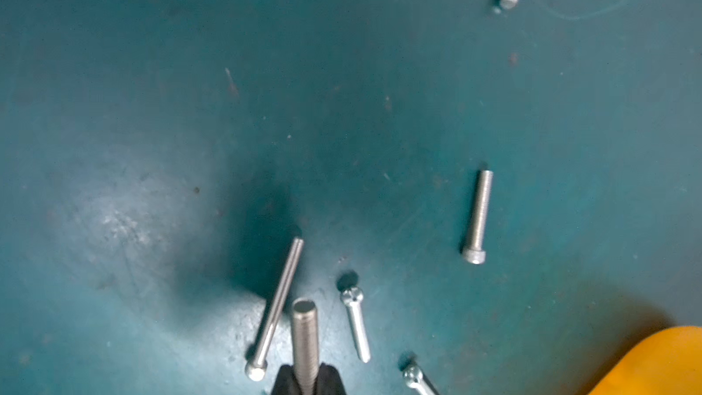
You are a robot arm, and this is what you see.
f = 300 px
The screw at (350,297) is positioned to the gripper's right.
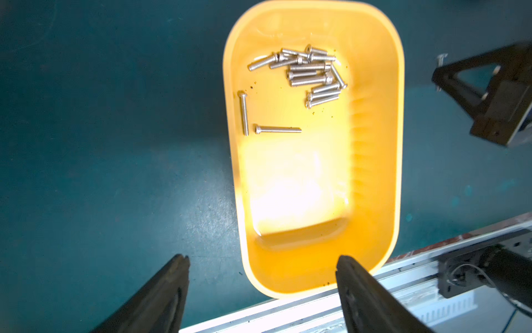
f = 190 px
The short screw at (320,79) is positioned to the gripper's right.
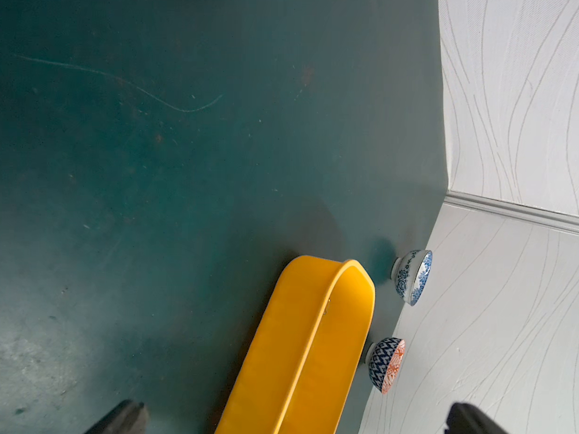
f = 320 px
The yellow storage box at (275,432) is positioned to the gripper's left.
